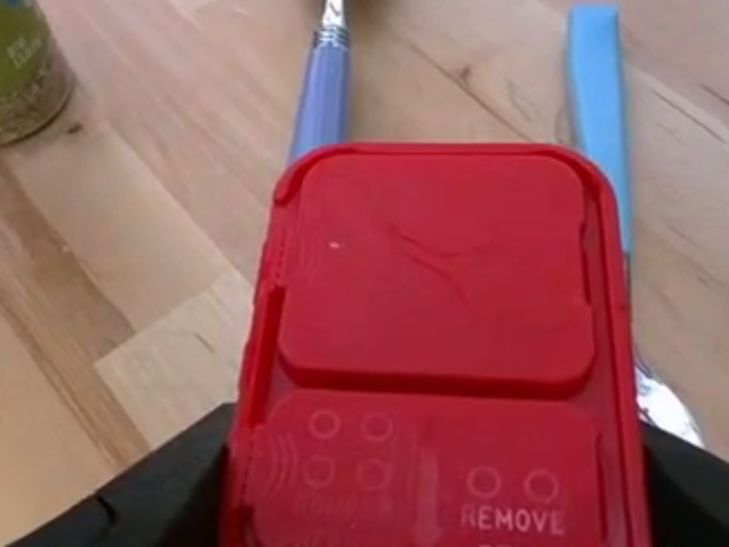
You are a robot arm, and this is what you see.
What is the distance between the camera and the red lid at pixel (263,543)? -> 3.0 in
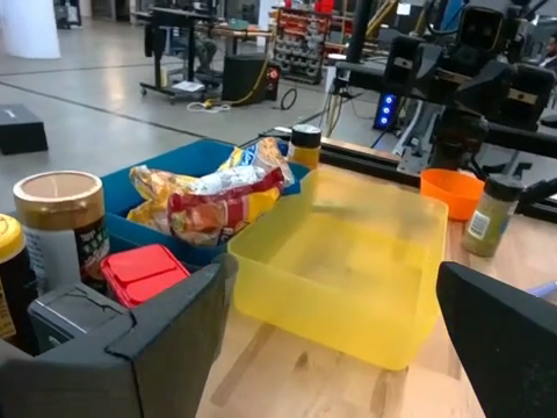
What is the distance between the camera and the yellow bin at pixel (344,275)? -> 16.7 in
